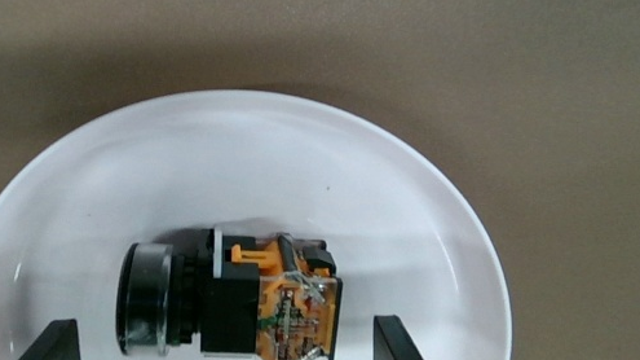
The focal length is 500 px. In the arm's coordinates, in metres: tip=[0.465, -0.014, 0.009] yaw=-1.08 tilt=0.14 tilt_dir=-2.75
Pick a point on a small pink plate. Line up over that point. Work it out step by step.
Small pink plate: at (230, 149)
Going straight down, the gripper lands at: (225, 326)
Gap right in the picture ~ 0.002 m
Gap up in the picture ~ 0.057 m
Picture right, in the arm's axes = (cos(yaw), sin(yaw)) = (cos(-1.08), sin(-1.08)) = (0.471, -0.882)
Picture up, in the arm's axes = (-sin(yaw), cos(yaw)) = (0.882, 0.471)
Move = gap right * picture right + gap up * picture up = 0.002 * (0.471, -0.882) + 0.057 * (0.882, 0.471) = (0.051, 0.025) m
New position = tip + move = (0.465, -0.014) + (0.051, 0.025) = (0.516, 0.011) m
Distance to move = sqrt(0.051**2 + 0.025**2) = 0.057 m
Already lined up (within 0.02 m)? 0.057 >= 0.02, so no
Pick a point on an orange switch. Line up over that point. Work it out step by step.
Orange switch: at (230, 299)
Going straight down, the gripper lands at: (225, 326)
Gap right in the picture ~ 0.003 m
Gap up in the picture ~ 0.018 m
Picture right, in the arm's axes = (cos(yaw), sin(yaw)) = (cos(-1.08), sin(-1.08)) = (0.471, -0.882)
Picture up, in the arm's axes = (-sin(yaw), cos(yaw)) = (0.882, 0.471)
Move = gap right * picture right + gap up * picture up = 0.003 * (0.471, -0.882) + 0.018 * (0.882, 0.471) = (0.017, 0.006) m
New position = tip + move = (0.465, -0.014) + (0.017, 0.006) = (0.482, -0.008) m
Distance to move = sqrt(0.017**2 + 0.006**2) = 0.018 m
Already lined up (within 0.02 m)? 0.018 < 0.02, so yes
